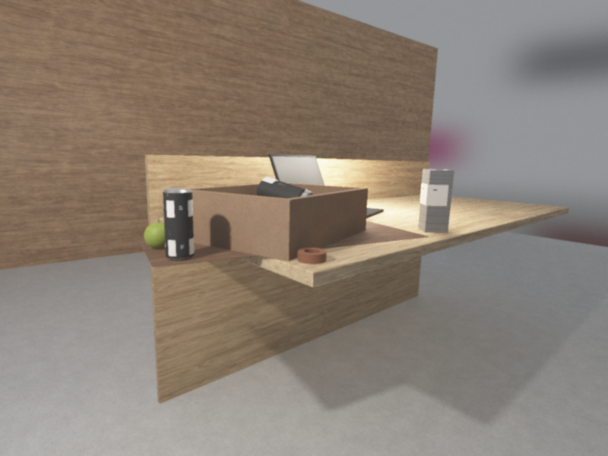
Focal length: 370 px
<question>What is the distance between pixel 206,223 and the box at 435,201, measured point to point? Give it in meters. No need to be exact. Reply in plain English.</question>
<answer>The segment joining pixel 206,223 and the box at 435,201 has a length of 0.6 m.</answer>
<question>So how much further back is the box at 435,201 than the can at 178,223, then? Give it in meters. No need to be exact. Reply in plain English.</question>
<answer>The front-to-back separation from the can at 178,223 back to the box at 435,201 is 0.4 m.</answer>
<question>Depth of pixel 269,309 from the viewer? Give it in meters. No need to be exact. Reply in plain English.</question>
<answer>Relative to the camera, pixel 269,309 sits at a depth of 1.6 m.</answer>
